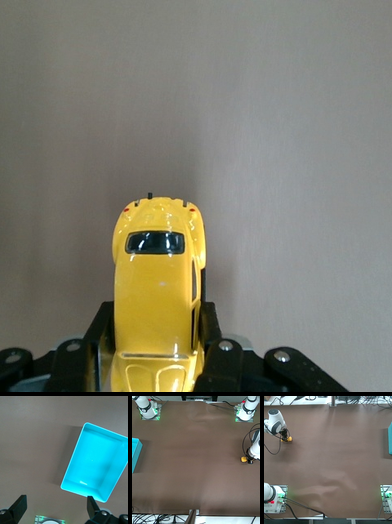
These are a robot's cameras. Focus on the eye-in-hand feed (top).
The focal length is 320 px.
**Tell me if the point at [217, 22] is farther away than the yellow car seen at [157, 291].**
yep

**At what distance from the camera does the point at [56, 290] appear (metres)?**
I'd say 0.196 m.

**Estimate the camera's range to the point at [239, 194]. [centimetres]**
19.8 cm or so.

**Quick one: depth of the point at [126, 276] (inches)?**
Its depth is about 5.1 in.

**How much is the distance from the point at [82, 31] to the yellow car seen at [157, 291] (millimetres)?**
It comes to 169 mm.

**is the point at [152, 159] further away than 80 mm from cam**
yep

